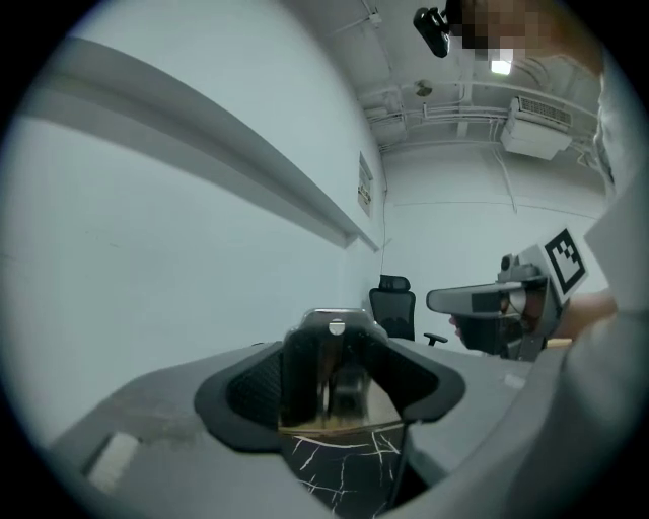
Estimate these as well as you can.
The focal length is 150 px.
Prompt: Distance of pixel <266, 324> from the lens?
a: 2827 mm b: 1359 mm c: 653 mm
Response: c

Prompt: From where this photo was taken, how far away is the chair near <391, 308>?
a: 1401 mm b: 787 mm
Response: a

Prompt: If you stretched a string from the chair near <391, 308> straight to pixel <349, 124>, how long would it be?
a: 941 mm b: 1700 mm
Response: b

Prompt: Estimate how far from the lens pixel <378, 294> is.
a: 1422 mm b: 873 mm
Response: a

